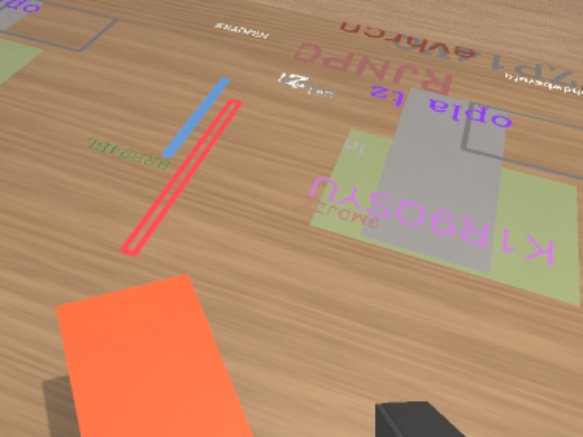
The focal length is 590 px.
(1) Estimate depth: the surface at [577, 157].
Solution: 28.3cm
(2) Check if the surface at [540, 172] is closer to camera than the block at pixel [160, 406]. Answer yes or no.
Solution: no
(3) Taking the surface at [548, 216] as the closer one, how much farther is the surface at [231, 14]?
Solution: 10.2cm
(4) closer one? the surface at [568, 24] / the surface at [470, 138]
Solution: the surface at [470, 138]
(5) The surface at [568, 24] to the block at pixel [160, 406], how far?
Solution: 197.5cm
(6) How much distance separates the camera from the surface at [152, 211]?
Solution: 22.8cm
